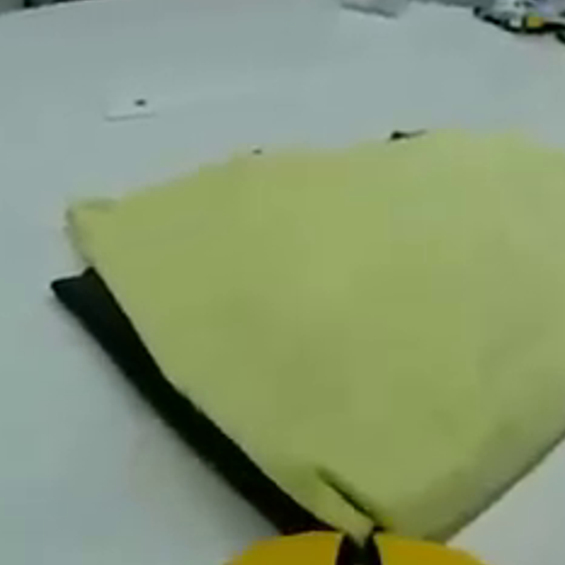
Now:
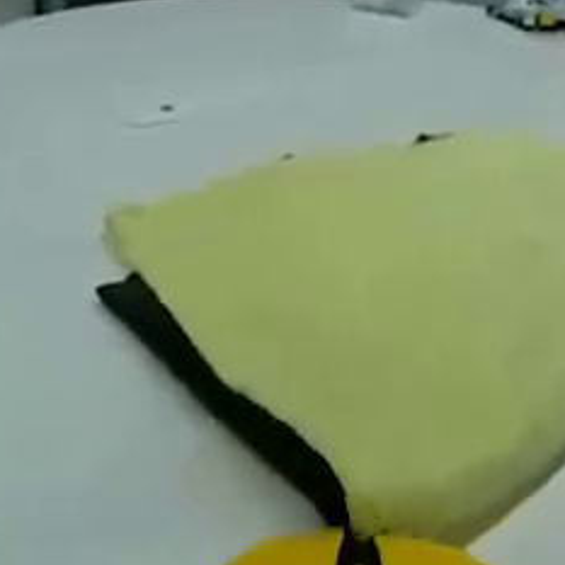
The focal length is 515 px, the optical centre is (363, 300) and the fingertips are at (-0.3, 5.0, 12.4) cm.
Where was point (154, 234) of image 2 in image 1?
[118, 229]
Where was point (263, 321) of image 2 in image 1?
[220, 315]
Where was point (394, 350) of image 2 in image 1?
[350, 351]
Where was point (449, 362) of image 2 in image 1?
[409, 364]
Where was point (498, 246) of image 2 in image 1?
[468, 246]
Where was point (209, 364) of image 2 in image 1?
[157, 364]
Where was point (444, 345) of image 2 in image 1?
[405, 346]
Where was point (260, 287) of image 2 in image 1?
[216, 284]
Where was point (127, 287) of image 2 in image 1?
[82, 282]
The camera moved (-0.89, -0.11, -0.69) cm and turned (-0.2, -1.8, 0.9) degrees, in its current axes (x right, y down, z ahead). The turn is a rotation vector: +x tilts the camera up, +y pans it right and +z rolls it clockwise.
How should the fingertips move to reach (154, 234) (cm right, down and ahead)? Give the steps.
In image 1: (118, 229)
Lens distortion: too large to triangulate
Estimated depth ≈ 22.0 cm
Right of the camera ≈ -9.5 cm
Down from the camera ≈ -3.0 cm
From the fingertips = (right, down, depth) - fingertips = (-9.5, -3.0, 22.0) - (-0.3, 5.0, 12.4) = (-9.2, -8.0, 9.6) cm
Is that point where the fingertips would close? no
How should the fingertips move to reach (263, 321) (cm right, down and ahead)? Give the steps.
In image 1: (220, 315)
Lens distortion: too large to triangulate
Estimated depth ≈ 18.8 cm
Right of the camera = (x - centre x) * depth / focal length = (263 - 363) * 18.8 / 515 = -3.7 cm
Down from the camera = (y - centre y) * depth / focal length = (321 - 300) * 18.8 / 515 = 0.8 cm
From the fingertips = (right, down, depth) - fingertips = (-3.7, 0.8, 18.8) - (-0.3, 5.0, 12.4) = (-3.4, -4.2, 6.4) cm
Is that point where the fingertips would close? no
